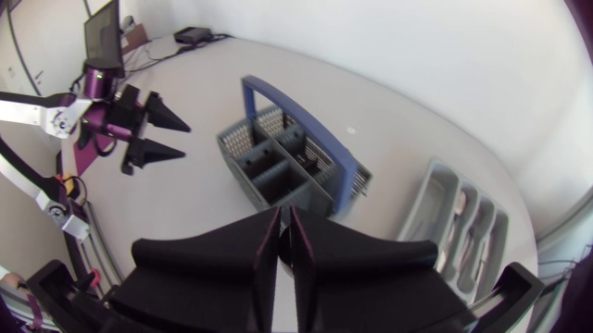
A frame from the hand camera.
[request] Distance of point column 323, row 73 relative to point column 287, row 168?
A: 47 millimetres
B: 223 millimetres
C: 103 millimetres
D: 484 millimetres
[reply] D
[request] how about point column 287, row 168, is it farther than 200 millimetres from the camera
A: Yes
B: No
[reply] A
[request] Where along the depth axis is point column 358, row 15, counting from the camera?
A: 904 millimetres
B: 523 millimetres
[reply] B
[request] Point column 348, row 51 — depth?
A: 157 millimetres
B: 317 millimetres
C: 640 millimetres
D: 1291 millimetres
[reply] C
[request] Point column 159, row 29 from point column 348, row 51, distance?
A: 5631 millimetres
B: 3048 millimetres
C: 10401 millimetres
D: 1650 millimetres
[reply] D
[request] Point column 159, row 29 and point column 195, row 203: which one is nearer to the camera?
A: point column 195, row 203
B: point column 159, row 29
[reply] A
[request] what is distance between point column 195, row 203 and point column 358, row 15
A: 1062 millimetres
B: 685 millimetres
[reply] B
